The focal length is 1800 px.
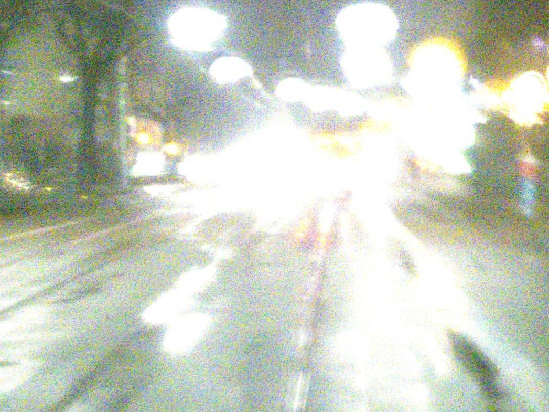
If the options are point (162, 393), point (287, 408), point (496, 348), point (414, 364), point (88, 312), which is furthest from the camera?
point (88, 312)

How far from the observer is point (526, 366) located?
12.8 m

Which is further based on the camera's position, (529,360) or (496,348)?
(496,348)

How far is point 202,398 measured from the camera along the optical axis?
11.1 meters

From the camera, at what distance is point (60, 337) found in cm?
1464

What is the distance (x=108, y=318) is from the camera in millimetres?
16366

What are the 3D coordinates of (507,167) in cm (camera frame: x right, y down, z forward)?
(924, -150, 7100)

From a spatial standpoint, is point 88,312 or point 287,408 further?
point 88,312

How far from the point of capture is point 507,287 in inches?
779

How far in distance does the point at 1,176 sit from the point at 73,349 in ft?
117

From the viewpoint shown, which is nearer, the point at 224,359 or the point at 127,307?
the point at 224,359

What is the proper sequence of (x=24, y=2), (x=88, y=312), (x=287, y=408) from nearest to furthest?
(x=287, y=408), (x=88, y=312), (x=24, y=2)

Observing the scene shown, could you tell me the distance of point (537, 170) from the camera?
134 feet

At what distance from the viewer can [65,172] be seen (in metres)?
62.9

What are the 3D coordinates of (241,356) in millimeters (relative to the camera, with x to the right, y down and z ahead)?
(-242, 1098, 13256)

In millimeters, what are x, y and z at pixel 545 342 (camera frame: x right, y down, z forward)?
(2182, 1092, 14428)

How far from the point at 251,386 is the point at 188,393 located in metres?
0.46

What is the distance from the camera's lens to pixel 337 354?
531 inches

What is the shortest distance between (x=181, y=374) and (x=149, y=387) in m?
0.52

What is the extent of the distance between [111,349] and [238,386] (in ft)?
10.4

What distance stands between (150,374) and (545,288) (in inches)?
346

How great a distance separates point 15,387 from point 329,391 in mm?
2090

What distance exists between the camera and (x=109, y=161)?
230 ft
